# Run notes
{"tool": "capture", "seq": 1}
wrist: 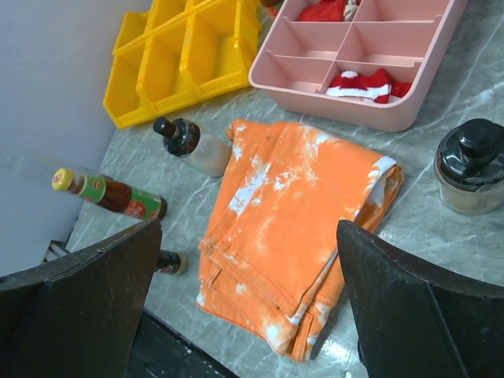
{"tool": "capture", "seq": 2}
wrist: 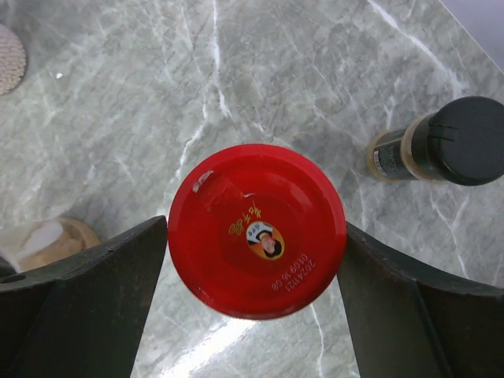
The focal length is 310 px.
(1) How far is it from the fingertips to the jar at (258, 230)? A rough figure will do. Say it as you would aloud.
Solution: four centimetres
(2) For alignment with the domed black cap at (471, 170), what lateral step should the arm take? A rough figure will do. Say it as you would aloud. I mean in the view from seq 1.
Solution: eighteen centimetres to the right
